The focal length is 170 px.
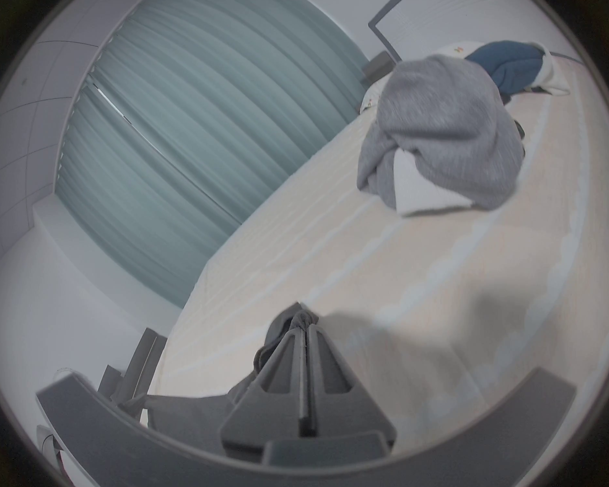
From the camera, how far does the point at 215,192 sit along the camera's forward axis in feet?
4.009

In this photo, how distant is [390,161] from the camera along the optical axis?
18.3 cm

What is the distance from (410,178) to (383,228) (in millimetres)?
63

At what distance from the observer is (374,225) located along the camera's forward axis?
0.198 meters

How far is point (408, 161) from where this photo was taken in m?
0.151

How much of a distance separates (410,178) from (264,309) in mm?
258

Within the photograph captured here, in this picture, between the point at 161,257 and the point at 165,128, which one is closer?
the point at 165,128

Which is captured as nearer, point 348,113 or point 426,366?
point 426,366

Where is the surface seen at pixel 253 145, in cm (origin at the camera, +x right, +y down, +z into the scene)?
(-36.9, -71.4, 108.6)

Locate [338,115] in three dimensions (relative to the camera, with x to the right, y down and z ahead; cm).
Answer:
(25.5, -94.0, 103.5)

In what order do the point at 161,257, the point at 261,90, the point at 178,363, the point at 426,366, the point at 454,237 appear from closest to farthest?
1. the point at 426,366
2. the point at 454,237
3. the point at 178,363
4. the point at 261,90
5. the point at 161,257

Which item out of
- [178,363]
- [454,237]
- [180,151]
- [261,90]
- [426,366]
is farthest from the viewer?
[180,151]

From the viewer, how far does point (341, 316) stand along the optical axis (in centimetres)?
15.0

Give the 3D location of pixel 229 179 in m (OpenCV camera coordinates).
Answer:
(-0.582, -0.500, 1.184)

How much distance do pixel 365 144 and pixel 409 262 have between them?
193mm

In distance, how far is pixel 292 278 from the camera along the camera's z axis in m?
0.248

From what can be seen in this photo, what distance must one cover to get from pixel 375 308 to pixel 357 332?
0.084 ft

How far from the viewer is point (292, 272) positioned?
10.16 inches

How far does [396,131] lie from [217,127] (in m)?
1.312

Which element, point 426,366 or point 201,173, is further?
point 201,173

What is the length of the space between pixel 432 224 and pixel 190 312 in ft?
2.751

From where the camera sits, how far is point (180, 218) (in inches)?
50.38

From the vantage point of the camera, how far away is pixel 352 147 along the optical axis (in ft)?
1.572
